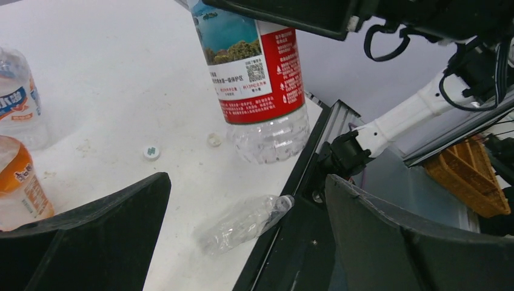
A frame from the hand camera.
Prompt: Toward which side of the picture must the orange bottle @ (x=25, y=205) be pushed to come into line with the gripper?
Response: Right.

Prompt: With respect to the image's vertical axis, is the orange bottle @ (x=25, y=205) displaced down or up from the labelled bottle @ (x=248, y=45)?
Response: Down.

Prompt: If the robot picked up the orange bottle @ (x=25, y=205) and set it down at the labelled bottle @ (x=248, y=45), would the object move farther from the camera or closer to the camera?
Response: Closer.

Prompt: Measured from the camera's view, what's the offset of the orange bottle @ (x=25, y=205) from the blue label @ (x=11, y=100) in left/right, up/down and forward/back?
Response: 1.6 inches right / 4.9 inches down / 1.1 inches back.

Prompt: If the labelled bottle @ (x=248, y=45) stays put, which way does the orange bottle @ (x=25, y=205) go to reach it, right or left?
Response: Right.

